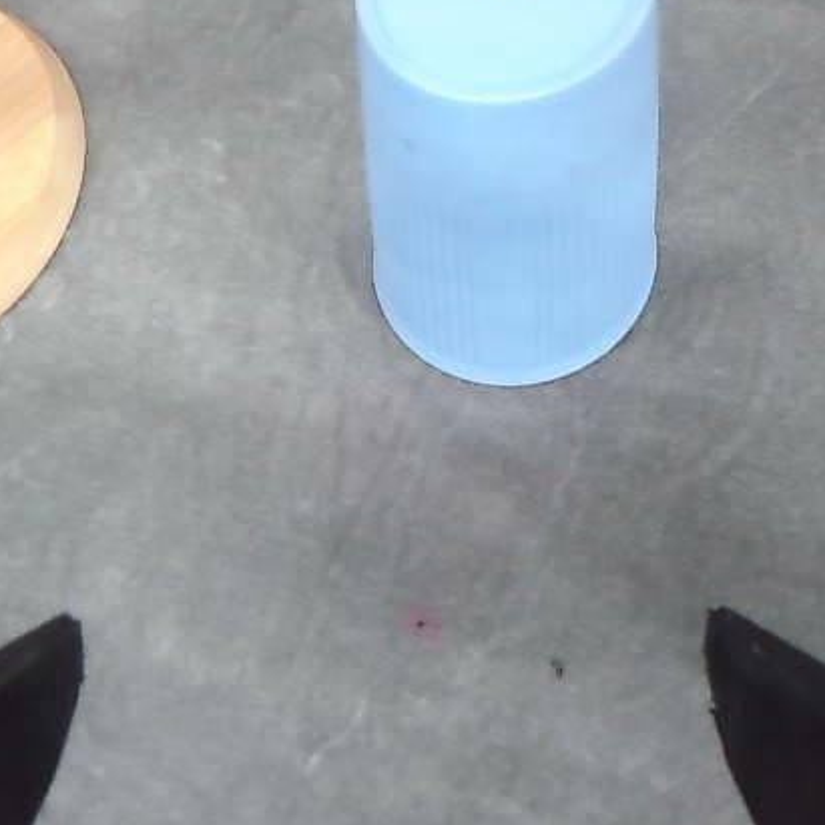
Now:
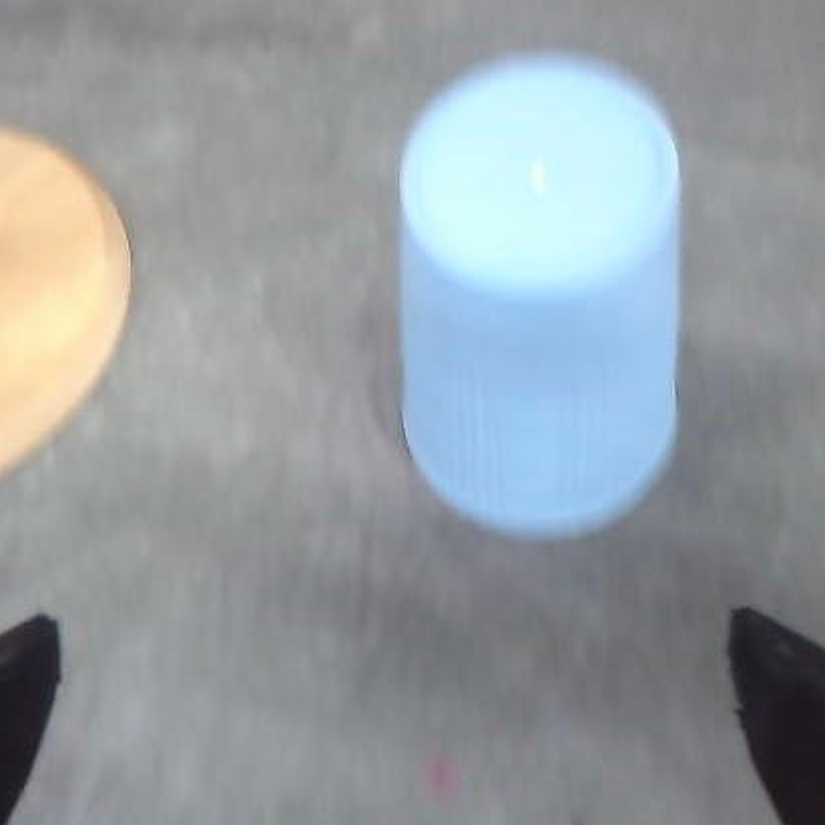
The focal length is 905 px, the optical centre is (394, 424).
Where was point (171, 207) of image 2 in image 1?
[123, 66]
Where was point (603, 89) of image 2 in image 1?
out of view
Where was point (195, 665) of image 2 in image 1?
[171, 533]
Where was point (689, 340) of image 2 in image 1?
[670, 189]
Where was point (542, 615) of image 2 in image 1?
[521, 472]
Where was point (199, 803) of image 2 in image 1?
[181, 666]
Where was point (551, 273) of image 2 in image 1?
[521, 86]
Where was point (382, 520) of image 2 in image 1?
[356, 385]
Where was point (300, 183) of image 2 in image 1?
[259, 36]
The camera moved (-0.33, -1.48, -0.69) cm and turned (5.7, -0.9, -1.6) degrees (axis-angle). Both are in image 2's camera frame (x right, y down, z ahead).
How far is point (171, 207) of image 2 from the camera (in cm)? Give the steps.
Same point in image 1: (123, 66)
Lens distortion: small
Corrected for the turn = (123, 66) rotated by (-5.7, 0.9, 1.6) degrees = (156, 161)
Parallax in y = 161 - 207 = -46 px
Pixels from centre = 161 - 424 = -263 px
Depth = (focal length * move down - pixels from centre * move ahead) / parallax = (905 * (-1.48) - (-263) * (-0.69)) / (-46) = (-1339.4 - 181.47) / (-46) = -1520.87 / (-46) = 33.1 cm
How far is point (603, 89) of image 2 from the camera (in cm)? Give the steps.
Same point in image 1: out of view, so can't triangulate
Depth by eye ~ 19.1 cm
